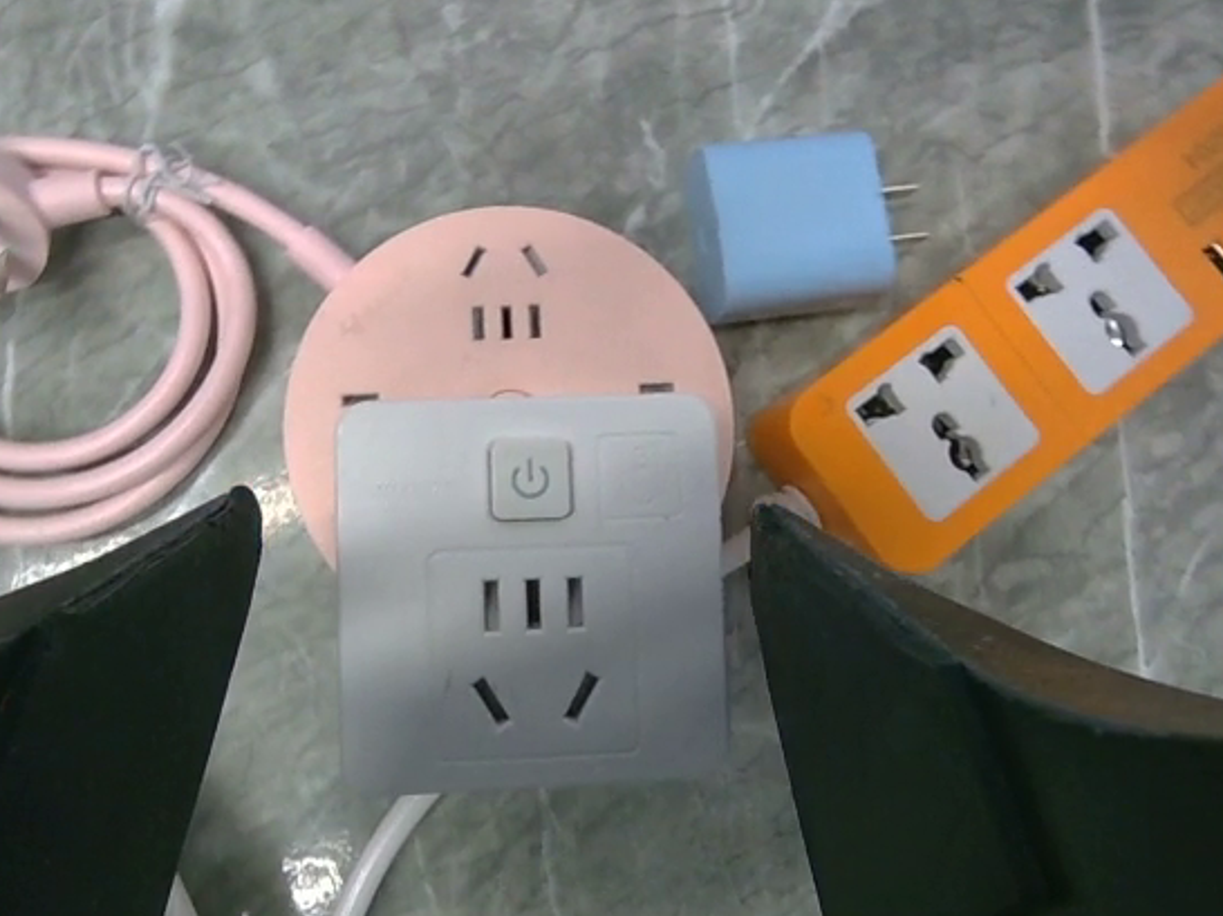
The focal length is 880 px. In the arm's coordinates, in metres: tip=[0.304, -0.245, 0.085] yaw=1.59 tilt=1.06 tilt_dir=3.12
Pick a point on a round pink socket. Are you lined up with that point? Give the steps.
Round pink socket: at (498, 310)
Going straight down, the gripper lands at: (502, 519)
Error right in the picture ≈ -0.001 m
Error up in the picture ≈ 0.049 m
Picture right, in the arm's axes = (cos(yaw), sin(yaw)) = (cos(1.59), sin(1.59)) = (-0.019, 1.000)
Picture up, in the arm's axes = (-sin(yaw), cos(yaw)) = (-1.000, -0.019)
Move = error right × picture right + error up × picture up = -0.001 × (-0.019, 1.000) + 0.049 × (-1.000, -0.019) = (-0.049, -0.002) m
Goal = tip + move = (0.304, -0.245) + (-0.049, -0.002) = (0.255, -0.247) m
Length of the move = √((-0.049)² + (-0.002)²) = 0.049 m
Lined up (within 0.02 m)? 0.049 ≥ 0.02, so no
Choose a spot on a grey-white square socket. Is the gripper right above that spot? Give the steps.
Grey-white square socket: at (536, 614)
Going straight down, the gripper lands at: (502, 519)
Error right in the picture ≈ 0.005 m
Error up in the picture ≈ -0.015 m
Picture right, in the arm's axes = (cos(yaw), sin(yaw)) = (cos(1.59), sin(1.59)) = (-0.019, 1.000)
Picture up, in the arm's axes = (-sin(yaw), cos(yaw)) = (-1.000, -0.019)
Move = error right × picture right + error up × picture up = 0.005 × (-0.019, 1.000) + (-0.015) × (-1.000, -0.019) = (0.015, 0.005) m
Goal = tip + move = (0.304, -0.245) + (0.015, 0.005) = (0.319, -0.240) m
Length of the move = √(0.015² + 0.005²) = 0.016 m
Lined up (within 0.02 m)? 0.016 < 0.02, so yes
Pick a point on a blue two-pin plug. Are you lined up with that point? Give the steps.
Blue two-pin plug: at (791, 254)
Going straight down, the gripper lands at: (502, 519)
Error right in the picture ≈ 0.067 m
Error up in the picture ≈ 0.065 m
Picture right, in the arm's axes = (cos(yaw), sin(yaw)) = (cos(1.59), sin(1.59)) = (-0.019, 1.000)
Picture up, in the arm's axes = (-sin(yaw), cos(yaw)) = (-1.000, -0.019)
Move = error right × picture right + error up × picture up = 0.067 × (-0.019, 1.000) + 0.065 × (-1.000, -0.019) = (-0.066, 0.066) m
Goal = tip + move = (0.304, -0.245) + (-0.066, 0.066) = (0.238, -0.179) m
Length of the move = √((-0.066)² + 0.066²) = 0.093 m
Lined up (within 0.02 m)? 0.093 ≥ 0.02, so no
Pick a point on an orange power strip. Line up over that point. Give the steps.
Orange power strip: at (1044, 388)
Going straight down, the gripper lands at: (502, 519)
Error right in the picture ≈ 0.125 m
Error up in the picture ≈ 0.034 m
Picture right, in the arm's axes = (cos(yaw), sin(yaw)) = (cos(1.59), sin(1.59)) = (-0.019, 1.000)
Picture up, in the arm's axes = (-sin(yaw), cos(yaw)) = (-1.000, -0.019)
Move = error right × picture right + error up × picture up = 0.125 × (-0.019, 1.000) + 0.034 × (-1.000, -0.019) = (-0.036, 0.124) m
Goal = tip + move = (0.304, -0.245) + (-0.036, 0.124) = (0.268, -0.121) m
Length of the move = √((-0.036)² + 0.124²) = 0.129 m
Already lined up (within 0.02 m)? 0.129 ≥ 0.02, so no
